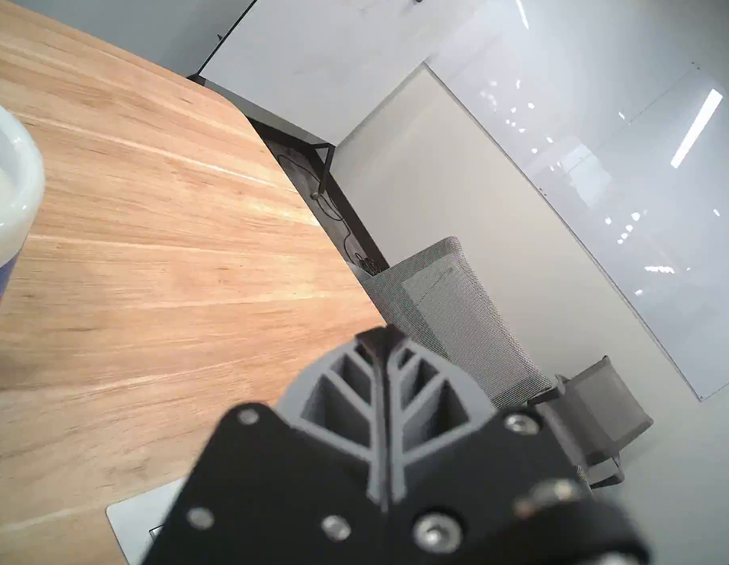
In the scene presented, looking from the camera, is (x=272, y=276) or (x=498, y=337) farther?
(x=498, y=337)

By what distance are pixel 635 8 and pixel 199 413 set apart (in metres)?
3.030

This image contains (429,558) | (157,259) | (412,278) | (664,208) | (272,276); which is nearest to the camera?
(429,558)

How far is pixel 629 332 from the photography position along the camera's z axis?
2.070 metres

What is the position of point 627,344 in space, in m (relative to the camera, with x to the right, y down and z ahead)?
(1.495, 0.382, 2.080)

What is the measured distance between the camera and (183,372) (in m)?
0.416

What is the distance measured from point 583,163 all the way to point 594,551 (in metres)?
2.596

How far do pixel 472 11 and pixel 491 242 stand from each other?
5.031 ft

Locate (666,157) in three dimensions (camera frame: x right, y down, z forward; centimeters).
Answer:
(173.3, -68.2, 192.8)

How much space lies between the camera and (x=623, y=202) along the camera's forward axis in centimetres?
206.3

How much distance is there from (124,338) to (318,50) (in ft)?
7.021

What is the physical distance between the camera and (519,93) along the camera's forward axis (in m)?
2.338

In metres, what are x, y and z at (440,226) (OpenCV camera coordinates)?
(0.523, -0.382, 2.649)

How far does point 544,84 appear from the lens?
225.6 cm

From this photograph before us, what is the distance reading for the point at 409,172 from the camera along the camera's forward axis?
9.046ft

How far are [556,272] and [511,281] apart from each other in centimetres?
28.0

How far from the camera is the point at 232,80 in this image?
1948 millimetres

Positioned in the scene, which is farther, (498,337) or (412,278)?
(412,278)

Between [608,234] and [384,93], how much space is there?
68.78 inches

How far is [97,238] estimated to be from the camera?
42.2 centimetres

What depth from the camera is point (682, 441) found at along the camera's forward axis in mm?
1908

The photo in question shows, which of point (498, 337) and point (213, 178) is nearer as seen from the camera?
point (213, 178)

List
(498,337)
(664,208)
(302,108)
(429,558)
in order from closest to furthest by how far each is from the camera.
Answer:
(429,558)
(498,337)
(664,208)
(302,108)
